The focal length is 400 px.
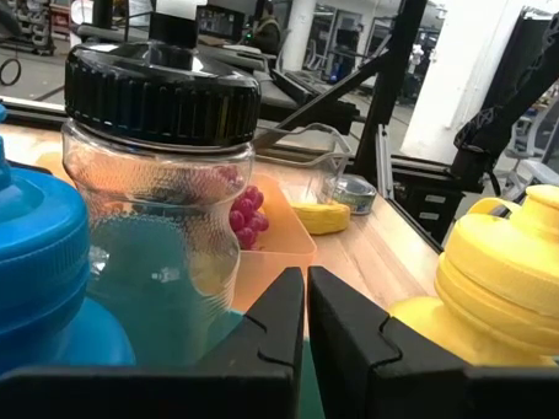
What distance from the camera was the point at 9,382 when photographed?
3.4 cm

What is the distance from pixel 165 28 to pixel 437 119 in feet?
15.583

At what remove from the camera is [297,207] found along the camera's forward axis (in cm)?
50.8

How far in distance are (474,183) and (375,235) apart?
1.397 ft

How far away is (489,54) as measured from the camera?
4143 millimetres

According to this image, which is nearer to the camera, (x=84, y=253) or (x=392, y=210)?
(x=84, y=253)

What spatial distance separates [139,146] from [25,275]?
58mm

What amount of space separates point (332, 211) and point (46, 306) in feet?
1.513

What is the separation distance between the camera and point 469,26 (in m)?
4.031

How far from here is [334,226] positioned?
0.539 metres

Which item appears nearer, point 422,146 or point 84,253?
point 84,253

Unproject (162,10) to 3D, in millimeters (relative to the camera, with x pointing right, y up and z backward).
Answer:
(-37, 63, -124)

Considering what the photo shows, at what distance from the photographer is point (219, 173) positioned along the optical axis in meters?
0.140

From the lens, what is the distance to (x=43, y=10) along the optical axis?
5.044 meters

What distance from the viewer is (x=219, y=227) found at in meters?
0.157

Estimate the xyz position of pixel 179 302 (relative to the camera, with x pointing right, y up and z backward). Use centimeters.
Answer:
(-3.9, -3.6, -15.3)

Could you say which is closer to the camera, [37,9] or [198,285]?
[198,285]
